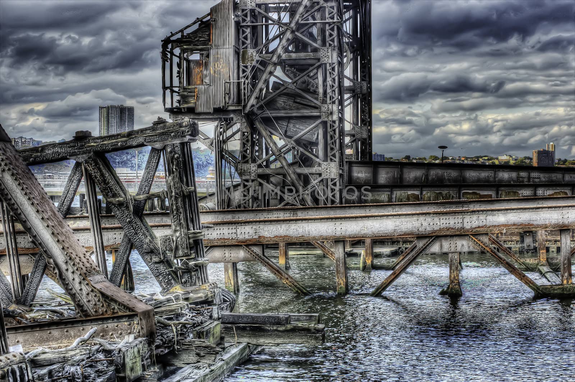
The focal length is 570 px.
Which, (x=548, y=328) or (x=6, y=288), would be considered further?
(x=548, y=328)

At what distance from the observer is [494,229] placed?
14750 mm

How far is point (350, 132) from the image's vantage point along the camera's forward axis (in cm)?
2945

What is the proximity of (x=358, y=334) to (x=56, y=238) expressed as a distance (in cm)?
774

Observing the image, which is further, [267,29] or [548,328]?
[267,29]

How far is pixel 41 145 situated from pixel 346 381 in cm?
647

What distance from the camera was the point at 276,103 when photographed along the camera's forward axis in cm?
2389

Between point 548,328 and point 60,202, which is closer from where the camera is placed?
point 60,202

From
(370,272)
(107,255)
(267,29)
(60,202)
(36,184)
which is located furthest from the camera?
(107,255)

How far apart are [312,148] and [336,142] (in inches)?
130

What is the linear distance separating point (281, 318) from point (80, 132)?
5.37m

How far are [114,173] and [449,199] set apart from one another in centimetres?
1983

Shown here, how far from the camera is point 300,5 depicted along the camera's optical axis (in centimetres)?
2305

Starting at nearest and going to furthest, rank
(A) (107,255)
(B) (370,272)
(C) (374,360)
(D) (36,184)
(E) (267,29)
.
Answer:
(D) (36,184)
(C) (374,360)
(B) (370,272)
(E) (267,29)
(A) (107,255)

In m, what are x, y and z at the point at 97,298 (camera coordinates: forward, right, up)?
(6.98, -2.31, -1.30)

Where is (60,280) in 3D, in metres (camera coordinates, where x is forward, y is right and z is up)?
(6.79, -2.68, -1.05)

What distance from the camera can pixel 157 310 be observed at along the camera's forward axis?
859cm

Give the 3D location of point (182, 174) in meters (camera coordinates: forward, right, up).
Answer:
(9.51, -1.74, 0.27)

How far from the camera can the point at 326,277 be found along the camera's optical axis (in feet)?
66.3

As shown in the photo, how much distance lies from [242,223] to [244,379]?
6726 mm

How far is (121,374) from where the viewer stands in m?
6.90

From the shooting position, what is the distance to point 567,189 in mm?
24875

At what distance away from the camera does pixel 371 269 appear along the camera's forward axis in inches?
858
